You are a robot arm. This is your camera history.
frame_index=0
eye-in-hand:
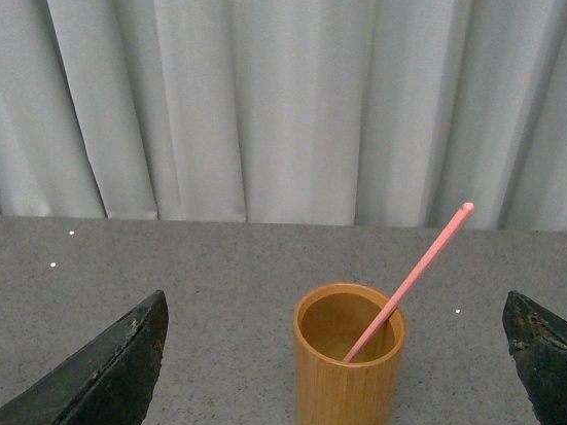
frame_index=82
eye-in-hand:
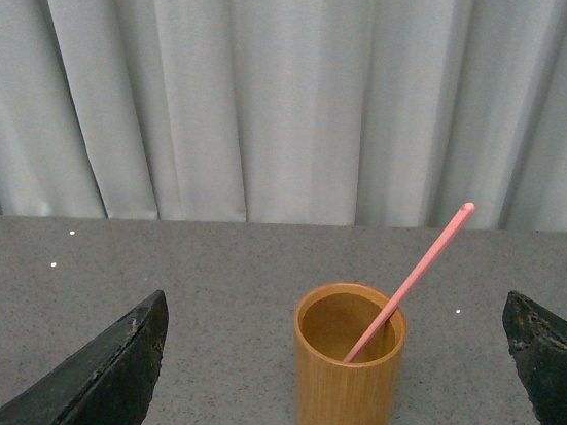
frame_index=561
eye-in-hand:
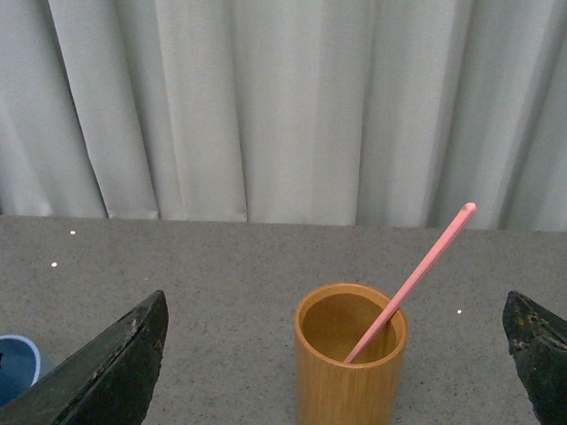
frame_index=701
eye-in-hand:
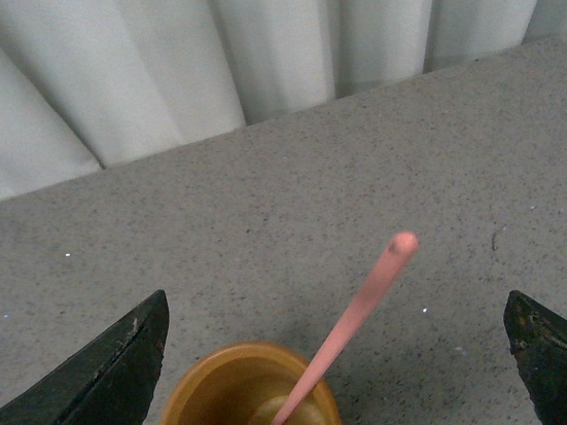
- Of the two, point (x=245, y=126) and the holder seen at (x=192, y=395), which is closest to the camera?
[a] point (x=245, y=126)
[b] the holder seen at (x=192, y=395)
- [b]
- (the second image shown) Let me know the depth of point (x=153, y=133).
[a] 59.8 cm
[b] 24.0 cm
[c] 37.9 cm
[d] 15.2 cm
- [a]
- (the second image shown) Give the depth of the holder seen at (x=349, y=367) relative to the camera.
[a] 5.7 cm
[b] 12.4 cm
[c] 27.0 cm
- [c]
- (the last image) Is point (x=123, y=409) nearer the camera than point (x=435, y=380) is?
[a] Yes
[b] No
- [a]
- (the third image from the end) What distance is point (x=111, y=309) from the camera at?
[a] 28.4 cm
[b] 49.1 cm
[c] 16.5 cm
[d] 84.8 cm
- [b]
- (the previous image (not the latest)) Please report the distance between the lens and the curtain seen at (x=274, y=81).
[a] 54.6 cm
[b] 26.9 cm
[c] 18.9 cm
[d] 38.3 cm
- [a]
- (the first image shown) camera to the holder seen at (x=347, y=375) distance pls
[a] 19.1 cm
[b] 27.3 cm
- [b]
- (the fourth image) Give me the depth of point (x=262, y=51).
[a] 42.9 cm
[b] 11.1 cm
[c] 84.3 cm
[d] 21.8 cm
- [a]
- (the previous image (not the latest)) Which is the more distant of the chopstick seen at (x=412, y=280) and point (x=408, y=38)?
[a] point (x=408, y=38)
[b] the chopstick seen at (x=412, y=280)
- [a]
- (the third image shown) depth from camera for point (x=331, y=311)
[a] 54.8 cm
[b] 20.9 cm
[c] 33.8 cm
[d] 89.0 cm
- [c]
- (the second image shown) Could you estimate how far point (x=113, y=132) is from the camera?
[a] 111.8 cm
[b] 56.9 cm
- [b]
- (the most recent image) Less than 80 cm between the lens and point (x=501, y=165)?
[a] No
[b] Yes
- [b]
